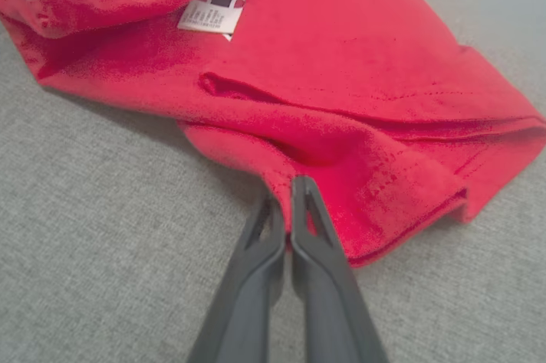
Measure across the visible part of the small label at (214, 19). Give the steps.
Real size ≈ 2.7 cm
Edges: (183, 13), (236, 23)
Size in pixels = √((236 − 183)² + (23 − 13)²) = 54 px
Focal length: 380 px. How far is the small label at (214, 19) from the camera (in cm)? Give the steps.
Distance = focal length × real size ÷ size in pixels = 380 × 2.7 ÷ 54 = 19.0 cm
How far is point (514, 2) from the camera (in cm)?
26.9
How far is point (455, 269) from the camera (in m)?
0.127
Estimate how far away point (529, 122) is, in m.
0.151
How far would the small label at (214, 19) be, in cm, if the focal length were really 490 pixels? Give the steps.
Distance = focal length × real size ÷ size in pixels = 490 × 2.7 ÷ 54 = 24.5 cm
